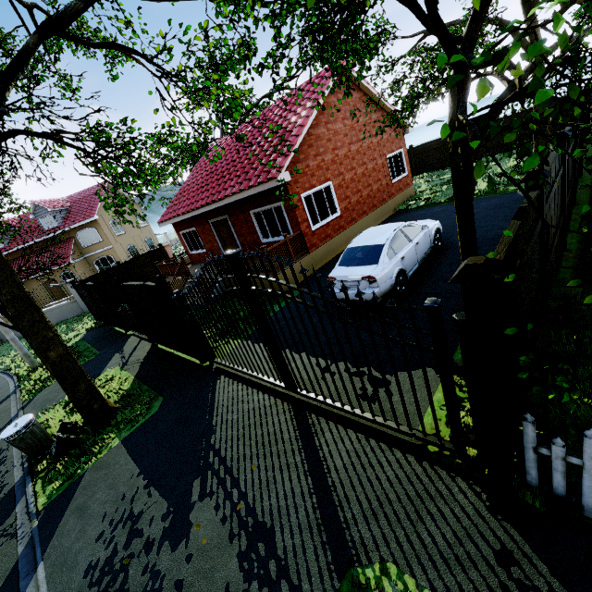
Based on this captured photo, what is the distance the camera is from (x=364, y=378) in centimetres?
539

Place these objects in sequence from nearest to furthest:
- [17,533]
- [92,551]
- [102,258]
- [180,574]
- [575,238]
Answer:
[180,574] → [92,551] → [17,533] → [575,238] → [102,258]

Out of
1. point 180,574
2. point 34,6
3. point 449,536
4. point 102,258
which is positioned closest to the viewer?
point 449,536

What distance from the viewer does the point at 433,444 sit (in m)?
3.77

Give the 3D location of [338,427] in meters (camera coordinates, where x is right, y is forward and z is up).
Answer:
(0.67, 4.68, -2.09)

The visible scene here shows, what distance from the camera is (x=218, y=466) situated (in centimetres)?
481

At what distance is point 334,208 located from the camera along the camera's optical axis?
40.4ft

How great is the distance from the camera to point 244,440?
201 inches

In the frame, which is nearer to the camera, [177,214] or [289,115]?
[289,115]

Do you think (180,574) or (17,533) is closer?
(180,574)

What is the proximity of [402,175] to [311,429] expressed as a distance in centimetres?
1561

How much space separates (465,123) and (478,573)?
3.83m

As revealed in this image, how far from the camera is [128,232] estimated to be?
33.2 m

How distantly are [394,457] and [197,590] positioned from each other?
2.78 metres

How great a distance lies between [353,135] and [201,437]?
13.1 metres

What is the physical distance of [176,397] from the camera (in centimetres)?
709

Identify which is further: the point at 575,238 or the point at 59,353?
the point at 575,238

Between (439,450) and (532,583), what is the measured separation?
4.50 ft

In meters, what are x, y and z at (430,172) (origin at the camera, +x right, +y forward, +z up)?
(10.10, 22.22, 9.27)

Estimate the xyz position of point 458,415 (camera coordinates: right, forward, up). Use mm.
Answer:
(1813, 3307, -1338)

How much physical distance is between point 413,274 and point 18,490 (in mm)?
10522

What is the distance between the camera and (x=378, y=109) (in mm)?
14461

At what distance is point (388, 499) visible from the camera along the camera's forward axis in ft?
11.5
